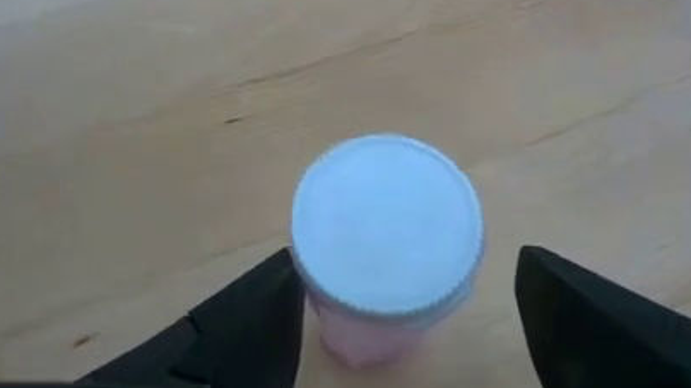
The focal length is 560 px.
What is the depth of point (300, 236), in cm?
7.4
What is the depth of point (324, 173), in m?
0.077
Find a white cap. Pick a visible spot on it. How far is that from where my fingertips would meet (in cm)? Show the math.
Where the fingertips would meet: pixel (403, 274), depth: about 11.0 cm
White cap: pixel (387, 224), depth: about 7.4 cm
Forward = object depth - fingertip depth = 7.4 - 11.0 = -3.6 cm
Right of the fingertips: about -0.5 cm
Down from the fingertips: about -1.3 cm
Straight-line distance = sqrt(forward^2 + right^2 + down^2) = sqrt((-3.6)^2 + (-0.5)^2 + (-1.3)^2) = 3.9 cm
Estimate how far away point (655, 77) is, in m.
0.165
